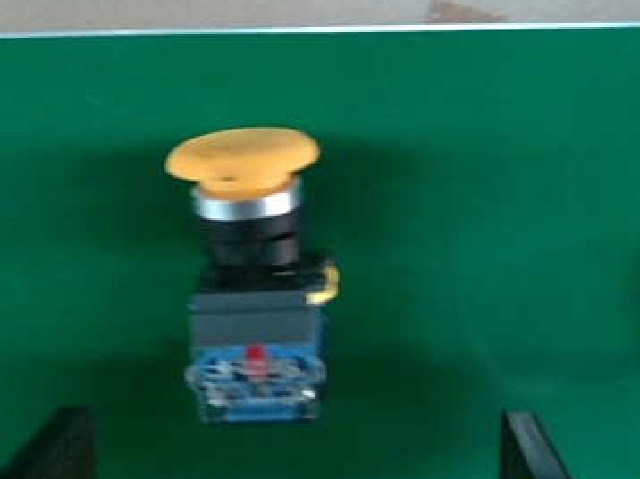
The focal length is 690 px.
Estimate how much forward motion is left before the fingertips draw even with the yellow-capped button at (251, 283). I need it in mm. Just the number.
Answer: 19
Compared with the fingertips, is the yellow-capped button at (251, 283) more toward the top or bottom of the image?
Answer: top
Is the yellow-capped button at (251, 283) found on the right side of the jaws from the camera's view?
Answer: no
